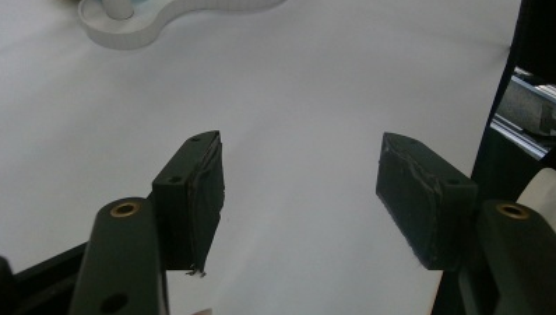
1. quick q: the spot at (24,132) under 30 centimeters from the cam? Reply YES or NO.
YES
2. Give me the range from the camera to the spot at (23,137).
~19.2 centimeters
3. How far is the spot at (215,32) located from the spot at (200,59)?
~3.6 centimeters
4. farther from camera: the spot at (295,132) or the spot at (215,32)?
the spot at (215,32)
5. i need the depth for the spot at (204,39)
~26.5 centimeters
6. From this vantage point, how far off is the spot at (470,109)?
~28.8 centimeters
